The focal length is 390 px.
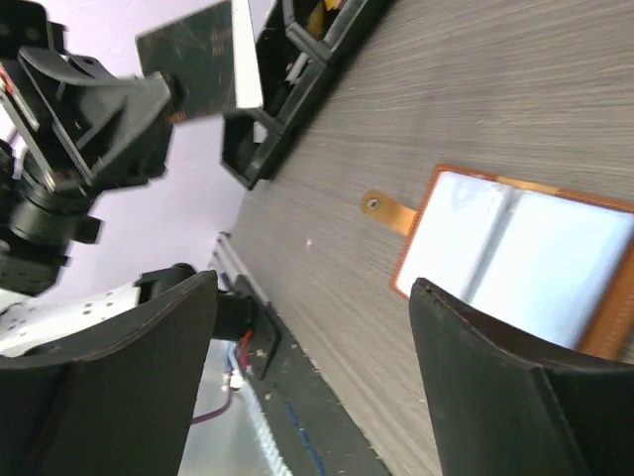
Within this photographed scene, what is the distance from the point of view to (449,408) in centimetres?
10.4

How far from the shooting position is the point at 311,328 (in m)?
0.406

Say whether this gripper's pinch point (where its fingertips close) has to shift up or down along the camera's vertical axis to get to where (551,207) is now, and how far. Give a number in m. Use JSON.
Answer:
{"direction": "up", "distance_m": 0.034}

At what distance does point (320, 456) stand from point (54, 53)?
0.374 meters

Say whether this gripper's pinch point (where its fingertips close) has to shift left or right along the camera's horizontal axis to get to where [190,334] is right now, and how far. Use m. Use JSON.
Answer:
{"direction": "left", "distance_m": 0.037}

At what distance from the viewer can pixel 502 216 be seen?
0.227 meters

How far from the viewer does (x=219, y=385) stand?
599 millimetres

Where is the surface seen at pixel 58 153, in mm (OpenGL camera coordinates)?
(-171, 55, -252)

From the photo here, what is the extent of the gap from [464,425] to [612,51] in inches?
8.58

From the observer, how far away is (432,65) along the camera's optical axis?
333 millimetres

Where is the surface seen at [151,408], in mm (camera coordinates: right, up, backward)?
(-40, -41, -92)

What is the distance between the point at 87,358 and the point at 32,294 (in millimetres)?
370

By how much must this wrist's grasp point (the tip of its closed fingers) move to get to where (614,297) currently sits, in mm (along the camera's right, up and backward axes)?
(135, -8, -22)

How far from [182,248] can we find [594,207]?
0.739 m

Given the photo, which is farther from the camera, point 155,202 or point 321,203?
point 155,202

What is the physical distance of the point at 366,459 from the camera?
0.955ft

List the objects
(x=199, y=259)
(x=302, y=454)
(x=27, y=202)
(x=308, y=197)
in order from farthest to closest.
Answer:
(x=199, y=259) → (x=308, y=197) → (x=302, y=454) → (x=27, y=202)

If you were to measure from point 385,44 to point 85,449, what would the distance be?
1.425 feet

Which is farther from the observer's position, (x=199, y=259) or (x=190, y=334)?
(x=199, y=259)

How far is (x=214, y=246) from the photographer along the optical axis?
0.825 meters

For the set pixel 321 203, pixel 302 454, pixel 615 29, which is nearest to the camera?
pixel 615 29

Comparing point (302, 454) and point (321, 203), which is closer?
point (302, 454)

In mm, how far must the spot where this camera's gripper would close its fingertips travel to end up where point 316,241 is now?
291

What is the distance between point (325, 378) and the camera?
0.362 m

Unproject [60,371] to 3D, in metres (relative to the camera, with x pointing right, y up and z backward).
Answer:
(-0.040, -0.021, -0.060)

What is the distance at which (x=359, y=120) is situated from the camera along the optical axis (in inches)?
16.53
